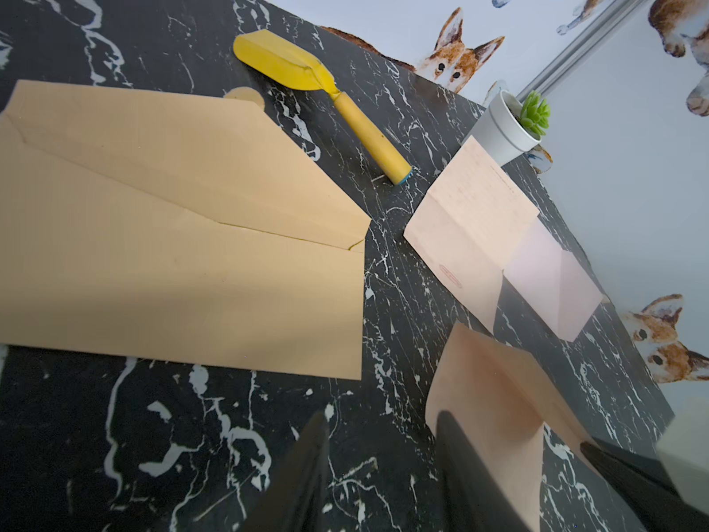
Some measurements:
Prompt: in my own camera frame should I move up or down so I'm pointing straight at the yellow shovel @ (270, 54)
Format: JSON
Response: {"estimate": "up"}

Prompt: side-to-side offset of the paper @ (164, 235) from fingertips
(Unit: meters) Format: JSON Positive means right.
Response: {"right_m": -0.129}

Prompt: What advance is still needed to bring the fingertips level with the paper @ (164, 235) in meters? Format: JSON
Response: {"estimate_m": 0.099}

Prompt: Advance the TCP 0.1 meters along its approach direction: would it remain short of the yellow shovel @ (270, 54)? Format: JSON
Response: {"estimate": true}

Prompt: Say whether the yellow shovel @ (270, 54) is left of the gripper. Format: JSON
Response: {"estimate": true}

